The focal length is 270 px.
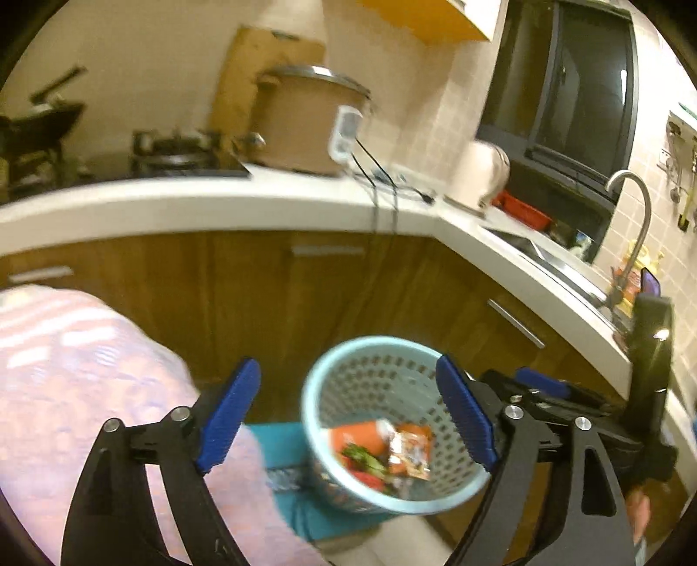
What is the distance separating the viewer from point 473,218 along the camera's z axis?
0.684 m

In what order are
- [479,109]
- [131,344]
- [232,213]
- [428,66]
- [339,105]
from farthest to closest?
[479,109], [428,66], [339,105], [232,213], [131,344]

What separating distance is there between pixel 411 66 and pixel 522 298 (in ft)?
3.434

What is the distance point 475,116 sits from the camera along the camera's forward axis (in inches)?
35.03

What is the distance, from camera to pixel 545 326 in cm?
36.6

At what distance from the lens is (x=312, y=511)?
33.9 cm

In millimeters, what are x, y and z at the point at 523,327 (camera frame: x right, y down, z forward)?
(312, 67, 400)

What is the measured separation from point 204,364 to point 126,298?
8.33 inches

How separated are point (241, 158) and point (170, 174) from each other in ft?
0.718

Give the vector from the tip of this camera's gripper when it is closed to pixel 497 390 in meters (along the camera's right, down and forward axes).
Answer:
(0.104, 0.036, 0.026)

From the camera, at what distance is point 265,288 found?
0.438 meters

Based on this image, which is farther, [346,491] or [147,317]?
[147,317]

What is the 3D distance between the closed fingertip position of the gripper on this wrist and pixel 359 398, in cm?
35.6

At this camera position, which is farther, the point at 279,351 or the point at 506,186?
the point at 506,186

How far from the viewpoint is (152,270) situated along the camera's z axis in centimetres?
30.6

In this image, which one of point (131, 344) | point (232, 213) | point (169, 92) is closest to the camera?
point (131, 344)

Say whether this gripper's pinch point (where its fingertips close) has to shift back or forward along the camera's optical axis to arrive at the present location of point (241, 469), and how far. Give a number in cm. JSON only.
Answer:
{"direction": "forward", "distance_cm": 3.4}

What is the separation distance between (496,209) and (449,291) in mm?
607

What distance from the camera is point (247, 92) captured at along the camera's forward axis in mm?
600

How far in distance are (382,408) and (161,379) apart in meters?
0.391

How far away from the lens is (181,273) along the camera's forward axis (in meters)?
0.338

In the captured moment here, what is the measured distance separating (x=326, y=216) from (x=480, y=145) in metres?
0.608

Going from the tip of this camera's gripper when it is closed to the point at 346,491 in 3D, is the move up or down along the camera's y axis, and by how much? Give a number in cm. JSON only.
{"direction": "down", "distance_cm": 15.9}

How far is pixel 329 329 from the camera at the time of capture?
588 millimetres

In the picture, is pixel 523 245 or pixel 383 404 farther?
pixel 523 245

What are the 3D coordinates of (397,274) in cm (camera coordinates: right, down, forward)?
(11.0, -3.3, 59.8)

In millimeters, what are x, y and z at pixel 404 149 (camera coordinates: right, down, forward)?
(235, -586, 994)
